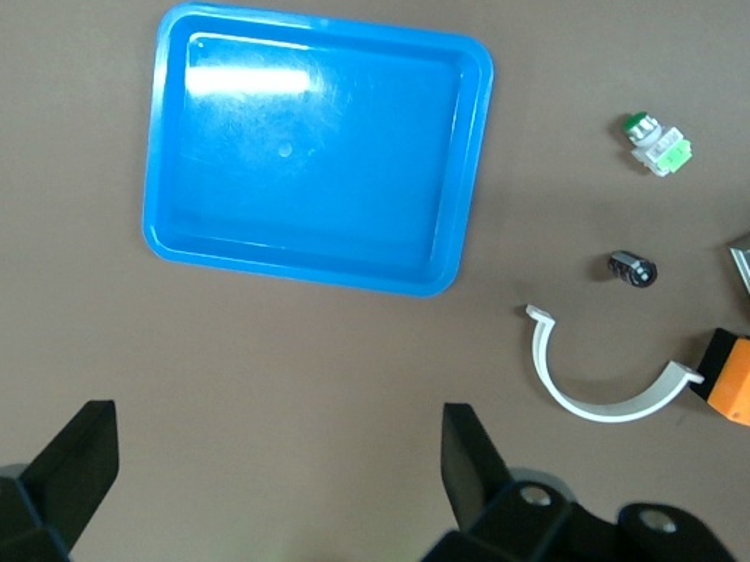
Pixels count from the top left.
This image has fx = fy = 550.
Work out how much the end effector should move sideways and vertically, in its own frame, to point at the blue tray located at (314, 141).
Right by 10 mm, up by 113 mm.
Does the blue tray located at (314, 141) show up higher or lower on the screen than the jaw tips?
Higher.
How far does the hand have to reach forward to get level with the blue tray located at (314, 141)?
430 mm.
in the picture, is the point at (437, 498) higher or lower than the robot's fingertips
Lower.
